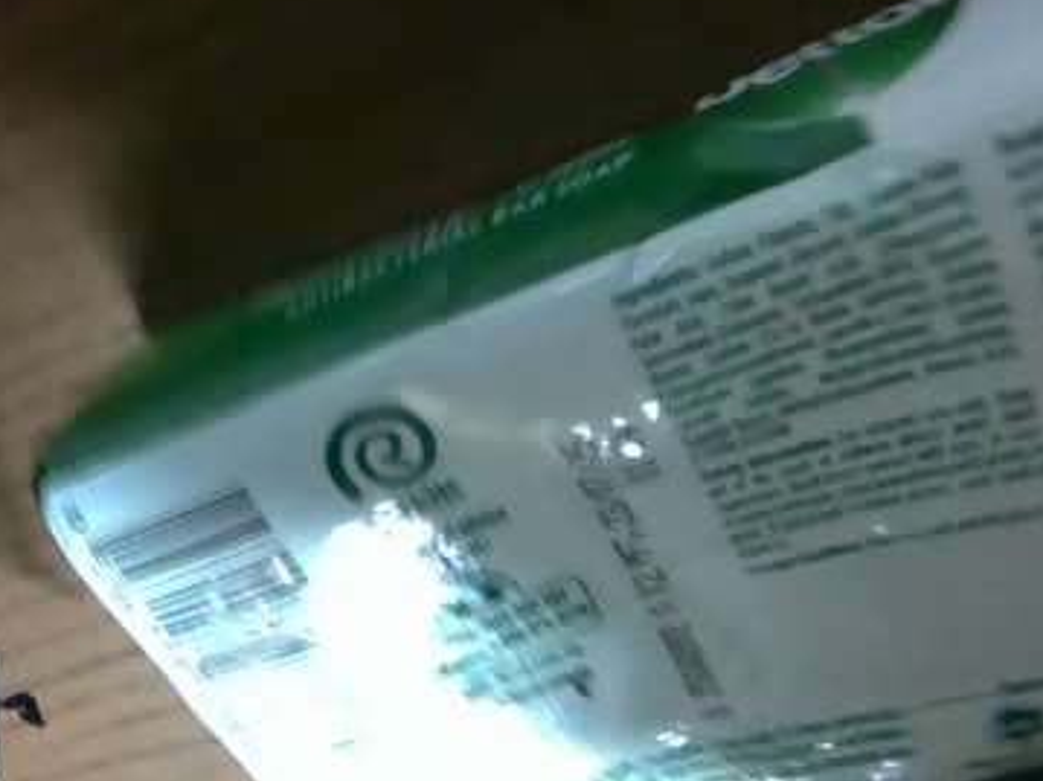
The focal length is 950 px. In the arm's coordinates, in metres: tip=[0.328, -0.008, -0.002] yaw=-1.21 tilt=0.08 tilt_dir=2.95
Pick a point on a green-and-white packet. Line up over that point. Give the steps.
Green-and-white packet: pixel (785, 483)
Spot straight below the gripper: (436, 724)
Error right in the image: about 0.024 m
Error up in the image: about 0.040 m
Image right, in the arm's axes = (cos(yaw), sin(yaw)) = (cos(-1.21), sin(-1.21)) = (0.353, -0.936)
Image up, in the arm's axes = (-sin(yaw), cos(yaw)) = (0.936, 0.353)
Move = error right * image right + error up * image up = 0.024 * (0.353, -0.936) + 0.040 * (0.936, 0.353) = (0.046, -0.008) m
New position = tip + move = (0.328, -0.008) + (0.046, -0.008) = (0.374, -0.016) m
Distance to move = sqrt(0.046^2 + (-0.008)^2) = 0.047 m
Lined up before moving (within 0.02 m)? 0.047 >= 0.02, so no
